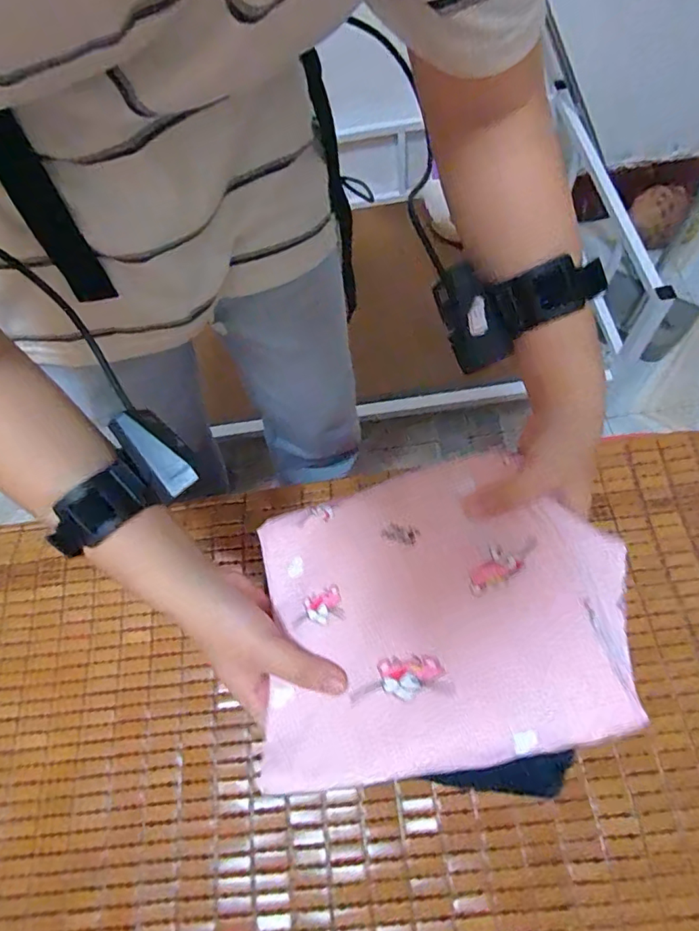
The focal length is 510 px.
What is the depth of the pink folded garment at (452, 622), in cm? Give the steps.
Edges: (266, 715), (648, 717)
True span ≈ 23.7 cm
Apparent span = sqrt((648 - 266)^2 + (717 - 715)^2) = 382 px
Depth = focal length * true span / apparent span = 510 * 23.7 / 382 = 31.6 cm
